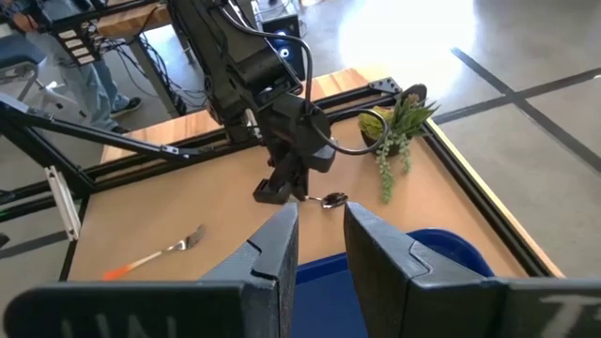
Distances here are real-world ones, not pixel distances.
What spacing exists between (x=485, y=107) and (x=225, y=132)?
79.12 inches

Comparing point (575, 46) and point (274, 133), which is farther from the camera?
point (575, 46)

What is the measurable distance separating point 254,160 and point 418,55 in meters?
2.412

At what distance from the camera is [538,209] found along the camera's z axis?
5.087 ft

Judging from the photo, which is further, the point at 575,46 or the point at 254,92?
the point at 575,46

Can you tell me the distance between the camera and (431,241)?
49.9cm

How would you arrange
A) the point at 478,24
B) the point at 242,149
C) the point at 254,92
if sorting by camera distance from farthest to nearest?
the point at 478,24 > the point at 242,149 > the point at 254,92

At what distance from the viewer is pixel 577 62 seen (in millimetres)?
2228

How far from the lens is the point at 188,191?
679 millimetres

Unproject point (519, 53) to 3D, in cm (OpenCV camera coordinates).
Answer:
(174.9, -91.5, 240.3)

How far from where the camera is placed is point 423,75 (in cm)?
242.6

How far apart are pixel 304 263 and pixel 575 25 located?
333.9 cm

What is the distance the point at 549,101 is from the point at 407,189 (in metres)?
2.108

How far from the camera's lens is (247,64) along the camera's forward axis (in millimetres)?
382

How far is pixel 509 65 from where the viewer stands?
2.338m

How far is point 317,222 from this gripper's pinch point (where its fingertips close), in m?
0.473

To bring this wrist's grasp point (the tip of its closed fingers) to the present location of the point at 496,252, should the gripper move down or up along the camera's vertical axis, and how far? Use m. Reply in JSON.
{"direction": "down", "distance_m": 0.113}

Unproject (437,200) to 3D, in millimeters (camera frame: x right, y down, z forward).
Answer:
(253, 57, 561)

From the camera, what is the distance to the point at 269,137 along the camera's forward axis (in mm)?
446

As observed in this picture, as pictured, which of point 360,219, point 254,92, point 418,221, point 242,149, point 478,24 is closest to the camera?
point 360,219

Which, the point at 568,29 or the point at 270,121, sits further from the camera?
the point at 568,29

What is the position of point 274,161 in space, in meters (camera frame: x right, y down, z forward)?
(-0.039, -0.012, 0.490)

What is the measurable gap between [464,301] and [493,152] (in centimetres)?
212.0

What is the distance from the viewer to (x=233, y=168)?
69.9cm

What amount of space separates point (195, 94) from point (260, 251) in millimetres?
2384

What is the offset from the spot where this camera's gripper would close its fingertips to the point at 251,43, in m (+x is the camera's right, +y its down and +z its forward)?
(-0.071, -0.178, 0.278)

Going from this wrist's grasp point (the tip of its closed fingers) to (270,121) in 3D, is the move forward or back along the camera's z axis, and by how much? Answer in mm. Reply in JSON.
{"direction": "forward", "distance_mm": 294}
